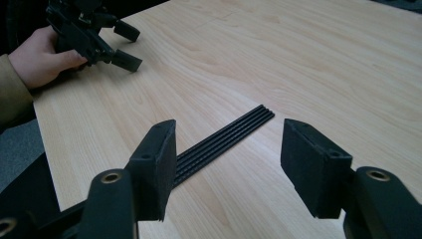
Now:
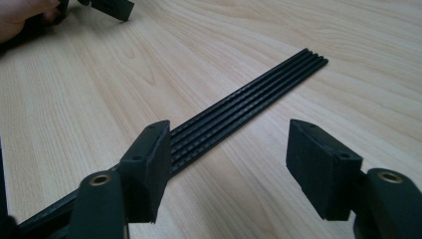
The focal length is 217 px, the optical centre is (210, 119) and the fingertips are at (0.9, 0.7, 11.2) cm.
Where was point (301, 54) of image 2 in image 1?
[258, 108]
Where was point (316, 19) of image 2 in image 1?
[272, 81]
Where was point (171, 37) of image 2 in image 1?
[169, 88]
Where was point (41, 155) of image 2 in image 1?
[79, 175]
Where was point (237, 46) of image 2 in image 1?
[216, 99]
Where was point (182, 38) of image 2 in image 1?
[177, 89]
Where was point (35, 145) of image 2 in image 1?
[74, 168]
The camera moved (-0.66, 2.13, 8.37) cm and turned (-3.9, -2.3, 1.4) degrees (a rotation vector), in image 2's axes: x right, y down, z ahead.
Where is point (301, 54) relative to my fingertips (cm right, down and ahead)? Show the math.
Match in image 1: (258, 108)
Lens distortion: small
Corrected for the turn = (258, 108) rotated by (3.9, 2.3, -1.4) degrees = (267, 92)
Disparity in y = 92 - 54 = 38 px
Pixels from centre = 92 - 119 = -27 px
Depth = (focal length * move down - pixels from centre * move ahead) / disparity = (217 * 2.13 - (-27) * 8.37) / 38 = (462.21 - (-225.99)) / 38 = 688.2 / 38 = 18.1 cm
Right of the camera = (x - centre x) * depth / focal length = (301 - 210) * 18.1 / 217 = 7.6 cm
Down from the camera = (y - centre y) * depth / focal length = (54 - 119) * 18.1 / 217 = -5.4 cm
Offset = (right, down, depth) - fingertips = (7.6, -5.4, 18.1) - (0.9, 0.7, 11.2) = (6.7, -6.1, 6.9) cm
Would closing now pinch that exact spot? no
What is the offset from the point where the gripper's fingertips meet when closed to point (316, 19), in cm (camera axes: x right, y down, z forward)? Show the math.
Match in image 1: (272, 81)
Lens distortion: small
Corrected for the turn = (272, 81) rotated by (3.9, 2.3, -1.4) degrees = (281, 63)
Disparity in y = 63 - 19 = 44 px
Pixels from centre = 63 - 119 = -56 px
Depth = (focal length * move down - pixels from centre * move ahead) / disparity = (217 * 2.13 - (-56) * 8.37) / 44 = (462.21 - (-468.72)) / 44 = 930.93 / 44 = 21.2 cm
Right of the camera = (x - centre x) * depth / focal length = (316 - 210) * 21.2 / 217 = 10.4 cm
Down from the camera = (y - centre y) * depth / focal length = (19 - 119) * 21.2 / 217 = -9.8 cm
Offset = (right, down, depth) - fingertips = (10.4, -9.8, 21.2) - (0.9, 0.7, 11.2) = (9.5, -10.5, 10.0) cm
Would closing now pinch that exact spot? no
